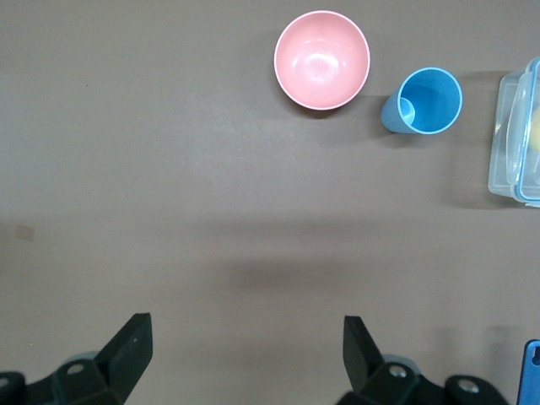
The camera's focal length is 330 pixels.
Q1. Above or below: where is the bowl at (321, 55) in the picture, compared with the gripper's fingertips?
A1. Above

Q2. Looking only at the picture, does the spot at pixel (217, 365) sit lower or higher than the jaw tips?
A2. Lower

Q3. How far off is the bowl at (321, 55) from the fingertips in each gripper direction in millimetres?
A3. Right: 89 mm, up: 245 mm and forward: 357 mm

